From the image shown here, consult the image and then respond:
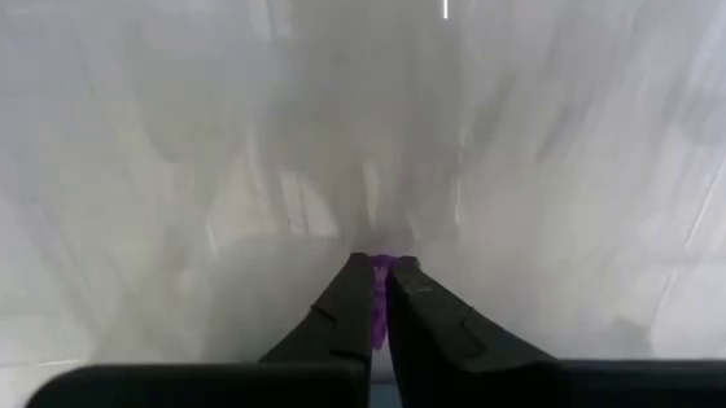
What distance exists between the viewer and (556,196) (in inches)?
4.27

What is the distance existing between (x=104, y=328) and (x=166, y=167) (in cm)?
6.4

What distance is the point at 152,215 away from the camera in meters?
0.107

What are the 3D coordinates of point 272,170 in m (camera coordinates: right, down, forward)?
(-0.022, -0.008, 0.101)

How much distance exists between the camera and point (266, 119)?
9.4 cm

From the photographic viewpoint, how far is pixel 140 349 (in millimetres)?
133

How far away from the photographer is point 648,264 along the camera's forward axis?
0.122 m

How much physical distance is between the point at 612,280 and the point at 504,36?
8.0cm

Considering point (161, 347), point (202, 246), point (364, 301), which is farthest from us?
point (161, 347)

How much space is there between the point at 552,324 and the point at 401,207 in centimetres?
6.7

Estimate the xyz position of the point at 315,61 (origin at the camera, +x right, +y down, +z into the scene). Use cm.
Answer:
(-1.0, -3.0, 8.8)

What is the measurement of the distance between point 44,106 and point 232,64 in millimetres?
44

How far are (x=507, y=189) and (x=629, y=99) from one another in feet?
0.107

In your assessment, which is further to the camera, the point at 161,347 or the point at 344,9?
the point at 161,347

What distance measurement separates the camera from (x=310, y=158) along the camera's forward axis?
100mm

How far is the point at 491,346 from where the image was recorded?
0.064m

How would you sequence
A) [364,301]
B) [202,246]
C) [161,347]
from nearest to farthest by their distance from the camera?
[364,301] → [202,246] → [161,347]

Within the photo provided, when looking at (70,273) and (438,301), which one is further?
(70,273)

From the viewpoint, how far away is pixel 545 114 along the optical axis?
3.80 inches

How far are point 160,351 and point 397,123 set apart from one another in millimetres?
106

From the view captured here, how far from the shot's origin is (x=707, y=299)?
13.0 centimetres

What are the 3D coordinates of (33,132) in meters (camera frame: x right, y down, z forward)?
(-0.075, -0.016, 0.093)

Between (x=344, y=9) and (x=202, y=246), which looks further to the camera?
(x=202, y=246)
